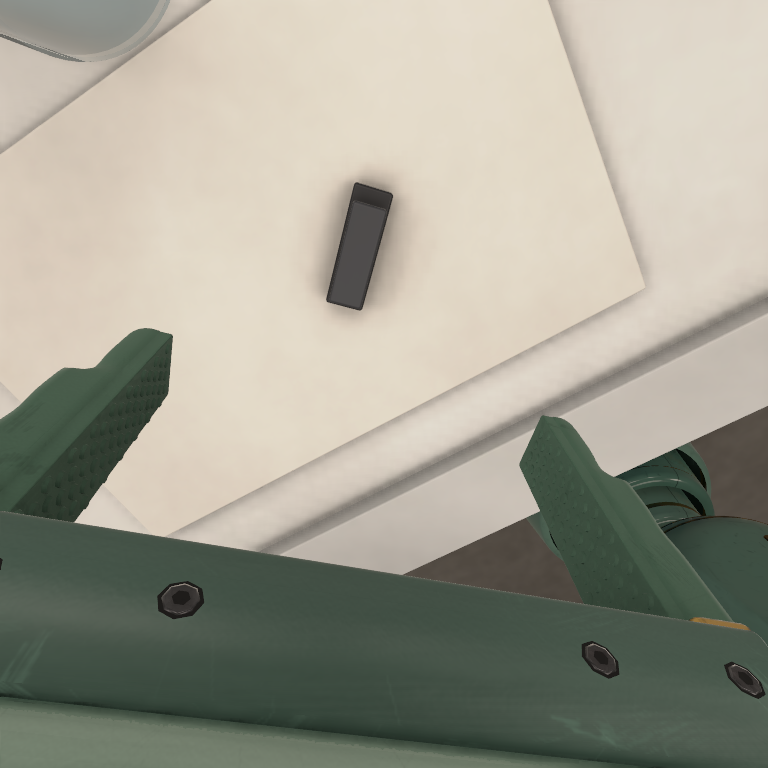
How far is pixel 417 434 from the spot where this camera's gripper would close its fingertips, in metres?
0.28

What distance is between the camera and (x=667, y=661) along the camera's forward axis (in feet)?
0.21

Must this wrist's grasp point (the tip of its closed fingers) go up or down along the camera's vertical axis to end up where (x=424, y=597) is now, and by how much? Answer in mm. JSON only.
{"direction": "down", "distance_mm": 21}

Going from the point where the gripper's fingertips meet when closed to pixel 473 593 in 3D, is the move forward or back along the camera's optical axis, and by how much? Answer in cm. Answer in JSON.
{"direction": "back", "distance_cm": 8.6}

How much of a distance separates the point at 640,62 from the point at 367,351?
25.7cm

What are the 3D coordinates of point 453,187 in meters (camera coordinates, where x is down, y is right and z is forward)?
(-0.130, 0.046, 0.332)

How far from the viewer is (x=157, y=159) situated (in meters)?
0.32

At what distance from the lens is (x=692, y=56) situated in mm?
318

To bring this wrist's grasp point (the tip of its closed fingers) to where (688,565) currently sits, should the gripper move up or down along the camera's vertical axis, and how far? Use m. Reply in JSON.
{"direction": "down", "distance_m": 0.032}

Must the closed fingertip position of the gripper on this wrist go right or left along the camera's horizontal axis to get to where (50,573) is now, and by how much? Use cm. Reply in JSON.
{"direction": "left", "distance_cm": 2.8}

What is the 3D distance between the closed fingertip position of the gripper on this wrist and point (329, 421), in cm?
25.1

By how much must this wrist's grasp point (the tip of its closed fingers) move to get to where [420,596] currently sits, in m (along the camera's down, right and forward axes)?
(0.021, 0.012, -0.089)

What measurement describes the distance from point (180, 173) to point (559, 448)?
29.7 cm

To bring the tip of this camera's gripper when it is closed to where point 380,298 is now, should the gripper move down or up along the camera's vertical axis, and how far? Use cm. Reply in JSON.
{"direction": "up", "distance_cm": 6.8}

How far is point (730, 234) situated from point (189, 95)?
0.38 meters

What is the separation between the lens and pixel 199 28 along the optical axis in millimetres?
290

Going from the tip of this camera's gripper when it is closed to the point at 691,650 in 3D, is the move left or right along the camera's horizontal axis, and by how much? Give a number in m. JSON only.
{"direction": "right", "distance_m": 0.048}

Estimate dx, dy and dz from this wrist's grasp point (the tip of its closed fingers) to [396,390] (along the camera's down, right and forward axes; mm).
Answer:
(-1, 17, 239)

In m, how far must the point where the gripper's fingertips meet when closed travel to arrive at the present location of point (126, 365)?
0.06

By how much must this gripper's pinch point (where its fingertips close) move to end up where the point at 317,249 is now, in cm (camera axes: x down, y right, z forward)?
(-9.8, -3.8, 19.2)
